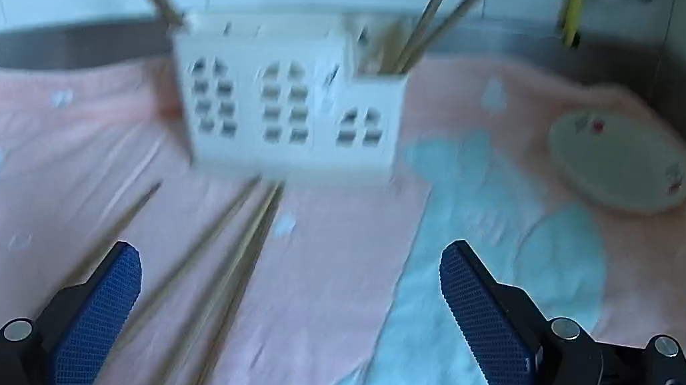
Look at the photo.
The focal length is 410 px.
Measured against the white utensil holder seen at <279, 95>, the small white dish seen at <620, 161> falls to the right in the image.
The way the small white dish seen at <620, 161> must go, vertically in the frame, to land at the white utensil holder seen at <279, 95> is up.
